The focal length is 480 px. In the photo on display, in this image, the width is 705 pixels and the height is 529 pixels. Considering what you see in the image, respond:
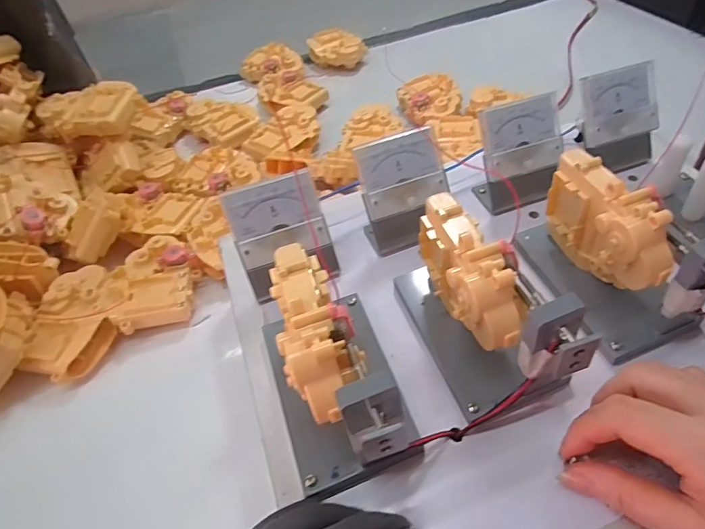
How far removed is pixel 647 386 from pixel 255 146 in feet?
1.569

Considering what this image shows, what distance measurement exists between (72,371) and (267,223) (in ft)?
0.703

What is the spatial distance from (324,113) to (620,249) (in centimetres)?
50.4

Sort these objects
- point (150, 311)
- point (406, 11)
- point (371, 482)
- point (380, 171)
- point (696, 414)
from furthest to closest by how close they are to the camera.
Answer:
point (406, 11) > point (150, 311) > point (380, 171) > point (371, 482) > point (696, 414)

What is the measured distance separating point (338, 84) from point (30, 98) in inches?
14.59

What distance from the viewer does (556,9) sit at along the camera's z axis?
676 millimetres

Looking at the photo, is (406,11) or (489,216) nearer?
(489,216)

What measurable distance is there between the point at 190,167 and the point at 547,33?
0.528m

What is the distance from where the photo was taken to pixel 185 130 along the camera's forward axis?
2.147ft

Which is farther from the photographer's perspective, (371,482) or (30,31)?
(30,31)

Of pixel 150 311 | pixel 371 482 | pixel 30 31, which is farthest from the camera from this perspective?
pixel 30 31

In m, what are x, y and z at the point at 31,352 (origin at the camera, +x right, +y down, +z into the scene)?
(-0.255, 0.071, 0.415)

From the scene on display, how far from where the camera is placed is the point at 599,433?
0.225m

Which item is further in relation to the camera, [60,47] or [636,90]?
[60,47]

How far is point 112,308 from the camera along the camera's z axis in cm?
42.7

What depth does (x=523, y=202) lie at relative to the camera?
0.392m

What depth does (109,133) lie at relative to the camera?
52.1cm

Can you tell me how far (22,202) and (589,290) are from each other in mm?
500

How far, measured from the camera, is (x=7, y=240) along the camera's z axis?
18.00 inches

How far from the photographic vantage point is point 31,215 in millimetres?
465

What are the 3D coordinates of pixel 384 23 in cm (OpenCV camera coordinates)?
(6.2, -45.0, 89.9)

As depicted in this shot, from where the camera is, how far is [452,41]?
0.694m

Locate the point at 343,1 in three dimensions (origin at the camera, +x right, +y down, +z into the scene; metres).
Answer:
(-0.015, -0.513, 0.949)
